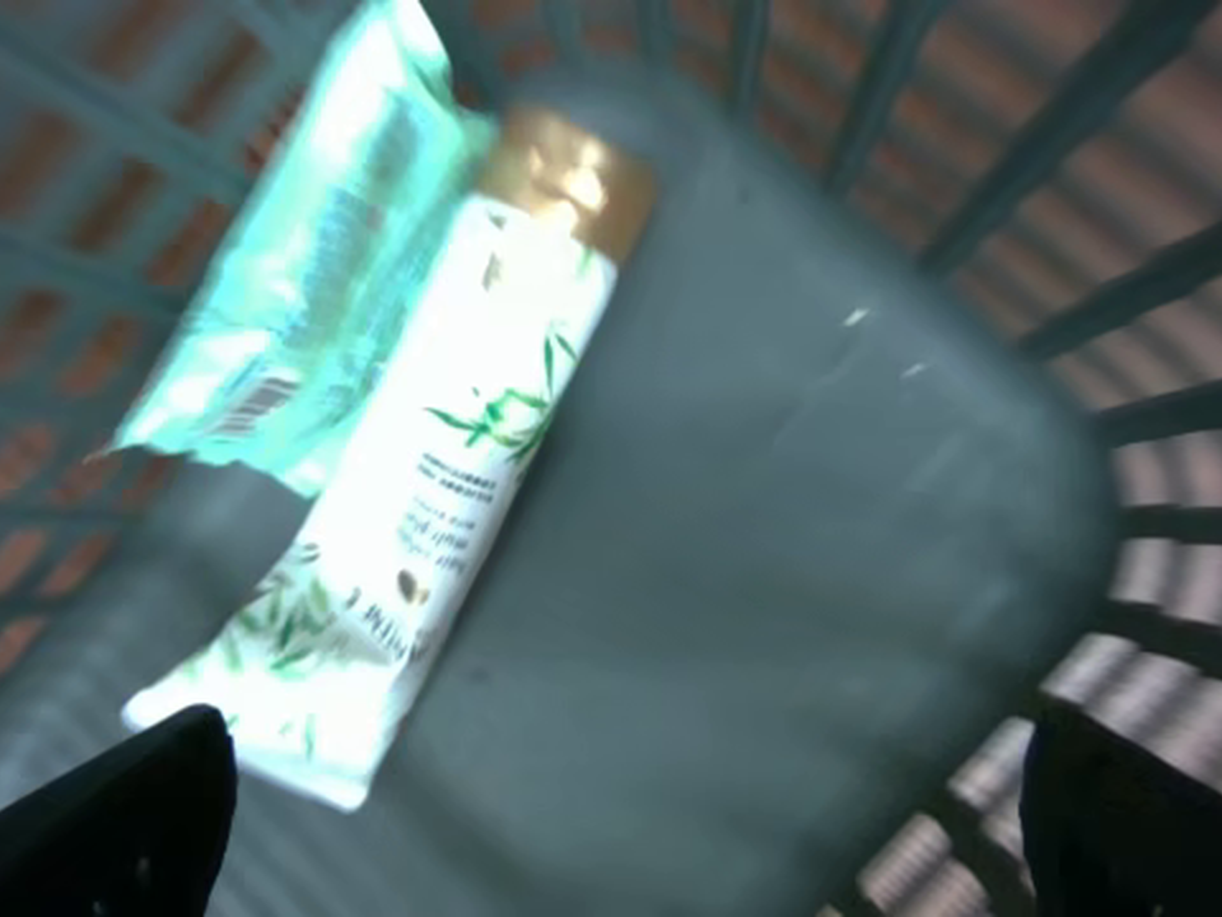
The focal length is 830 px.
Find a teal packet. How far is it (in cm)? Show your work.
Location: (273, 360)
Endpoints: (218, 462), (444, 52)
Apparent span = sqrt((444 - 218)**2 + (462 - 52)**2) = 468 px
Real span ~ 12.5 cm
Distance from the camera = focal length * real span / apparent span = 830 * 12.5 / 468 = 22.2 cm
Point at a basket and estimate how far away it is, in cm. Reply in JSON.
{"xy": [1106, 177], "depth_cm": 14.6}
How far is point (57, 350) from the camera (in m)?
0.192
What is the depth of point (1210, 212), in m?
0.135
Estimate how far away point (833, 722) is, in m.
0.247
